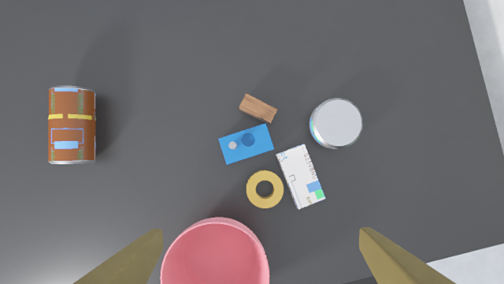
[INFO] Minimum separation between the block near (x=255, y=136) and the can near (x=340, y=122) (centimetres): 7
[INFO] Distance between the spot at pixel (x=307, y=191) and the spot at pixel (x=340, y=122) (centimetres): 13
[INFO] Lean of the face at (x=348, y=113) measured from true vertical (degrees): 90
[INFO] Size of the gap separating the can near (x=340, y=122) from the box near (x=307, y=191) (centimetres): 2
